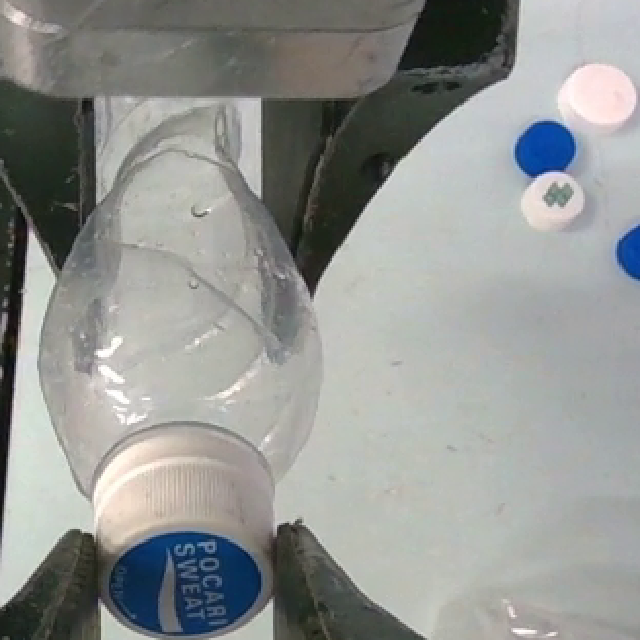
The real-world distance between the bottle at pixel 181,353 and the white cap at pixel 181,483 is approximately 3.0 centimetres.
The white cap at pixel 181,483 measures 2.8 centimetres across.
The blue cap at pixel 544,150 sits 47.3 centimetres from the camera.
